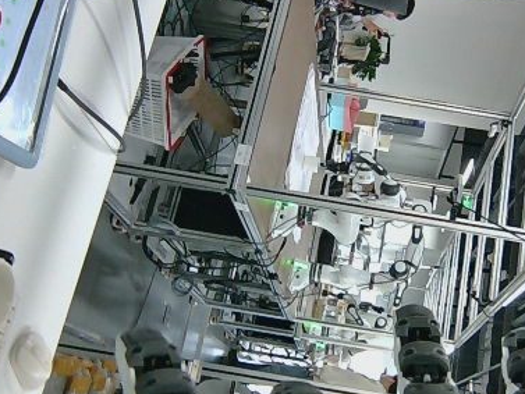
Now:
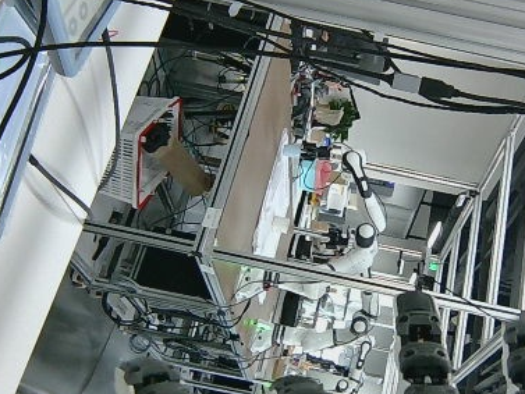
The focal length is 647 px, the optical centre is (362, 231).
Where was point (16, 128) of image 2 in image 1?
[41, 46]
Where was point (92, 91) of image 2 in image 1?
[115, 14]
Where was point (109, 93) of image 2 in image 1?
[132, 18]
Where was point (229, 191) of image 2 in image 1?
[258, 127]
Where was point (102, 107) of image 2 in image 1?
[126, 32]
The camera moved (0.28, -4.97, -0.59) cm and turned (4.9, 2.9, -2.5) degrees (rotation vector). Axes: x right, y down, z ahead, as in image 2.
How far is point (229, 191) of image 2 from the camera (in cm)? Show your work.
Same point in image 1: (258, 127)
Lens distortion: small
With the camera's turn undone = (258, 127) rotated by (-4.9, -2.9, 2.5) degrees = (229, 177)
Parallax in y = 177 - 191 = -14 px
Pixels from centre = 177 - 231 = -54 px
Depth = (focal length · move down - pixels from centre · move ahead) / parallax = (647 · (-4.97) - (-54) · (-0.59)) / (-14) = (-3215.59 - 31.86) / (-14) = -3247.45 / (-14) = 232.0 cm
